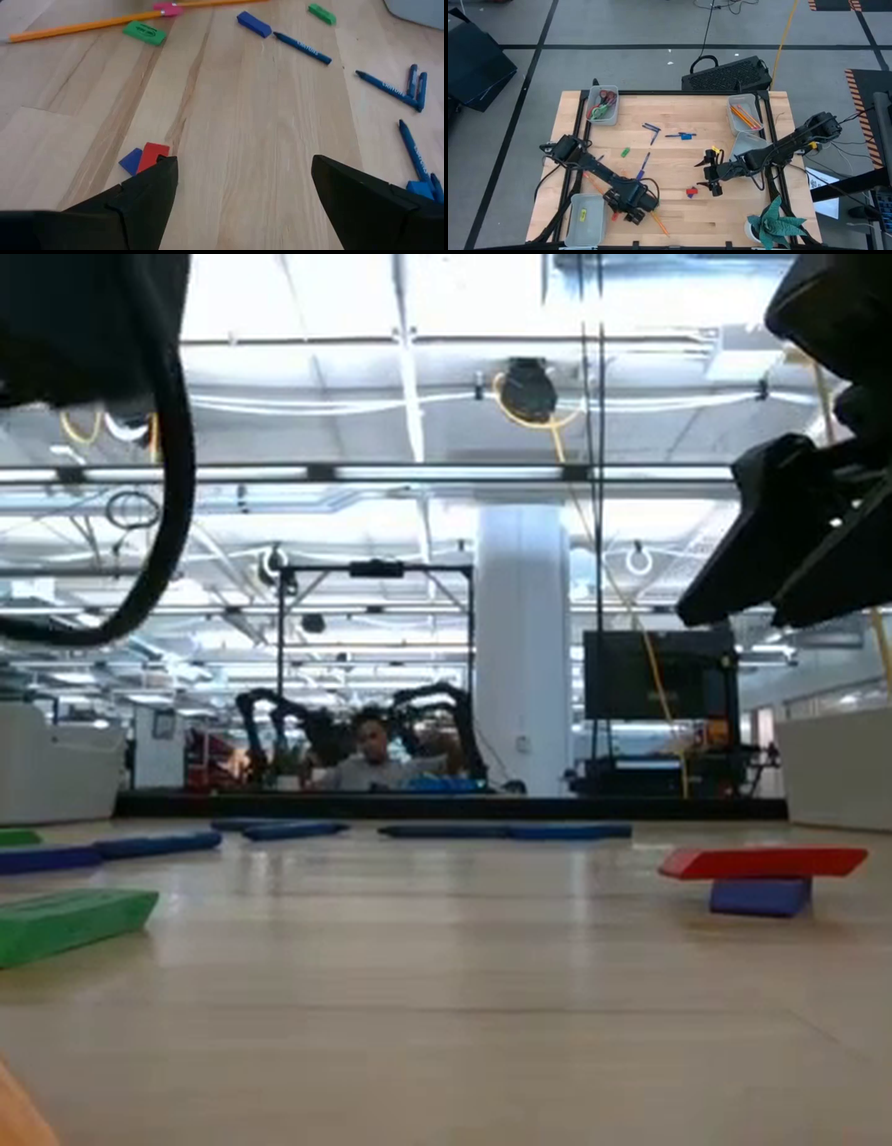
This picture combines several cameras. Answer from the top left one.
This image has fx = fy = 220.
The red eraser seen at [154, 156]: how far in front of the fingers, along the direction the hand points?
around 6.4 cm

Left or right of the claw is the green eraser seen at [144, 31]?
left

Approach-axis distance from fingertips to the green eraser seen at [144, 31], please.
around 18.5 cm

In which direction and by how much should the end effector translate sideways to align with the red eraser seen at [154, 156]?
left by 6.6 cm

